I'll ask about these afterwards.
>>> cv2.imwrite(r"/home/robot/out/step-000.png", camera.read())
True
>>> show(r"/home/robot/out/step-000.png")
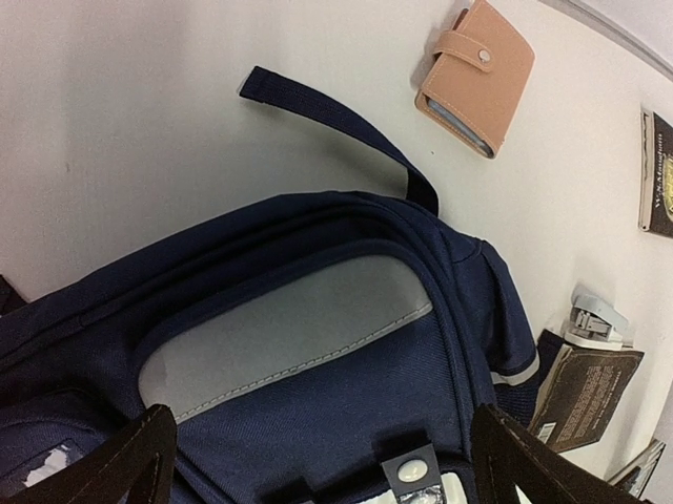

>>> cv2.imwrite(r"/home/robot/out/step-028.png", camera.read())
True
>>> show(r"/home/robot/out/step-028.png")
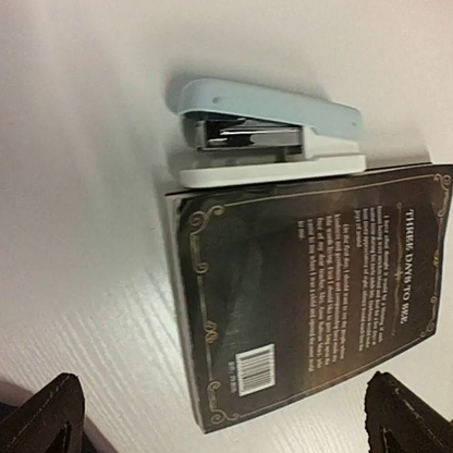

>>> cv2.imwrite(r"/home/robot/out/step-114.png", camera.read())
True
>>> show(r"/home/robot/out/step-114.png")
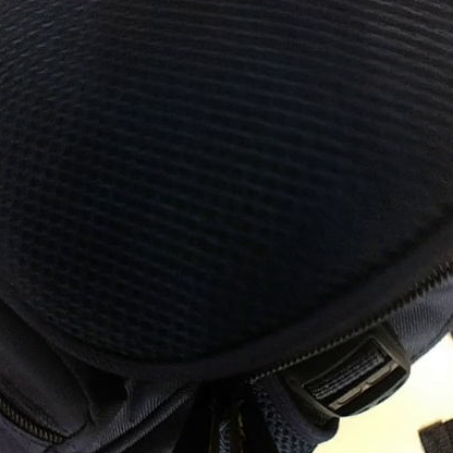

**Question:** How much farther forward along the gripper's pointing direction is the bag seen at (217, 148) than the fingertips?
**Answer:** 0.01 metres

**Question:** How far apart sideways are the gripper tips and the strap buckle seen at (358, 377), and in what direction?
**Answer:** right 0.04 metres

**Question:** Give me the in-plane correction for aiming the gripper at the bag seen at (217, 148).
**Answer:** left 0.00 metres and up 0.07 metres

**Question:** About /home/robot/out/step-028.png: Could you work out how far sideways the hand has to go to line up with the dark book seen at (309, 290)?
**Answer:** right 0.05 metres

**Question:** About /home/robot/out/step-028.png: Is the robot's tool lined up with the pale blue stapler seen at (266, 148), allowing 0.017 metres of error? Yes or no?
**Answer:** no

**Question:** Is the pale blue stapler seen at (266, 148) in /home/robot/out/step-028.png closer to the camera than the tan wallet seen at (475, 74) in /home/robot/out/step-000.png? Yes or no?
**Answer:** yes

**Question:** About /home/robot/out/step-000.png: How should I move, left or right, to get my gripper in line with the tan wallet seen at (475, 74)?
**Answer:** right

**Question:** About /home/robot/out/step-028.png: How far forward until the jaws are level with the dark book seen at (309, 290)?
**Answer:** 0.10 metres

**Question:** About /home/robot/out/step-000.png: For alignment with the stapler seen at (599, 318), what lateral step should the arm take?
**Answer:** right 0.28 metres

